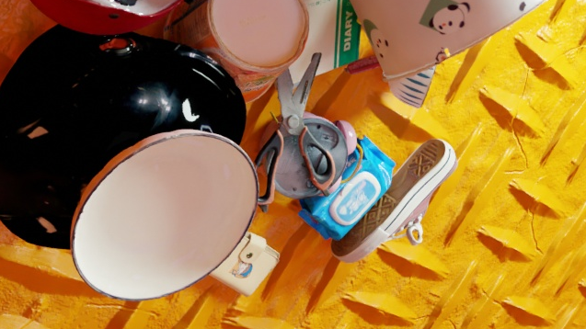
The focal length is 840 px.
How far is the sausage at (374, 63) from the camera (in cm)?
111.5
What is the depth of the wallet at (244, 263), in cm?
121.0
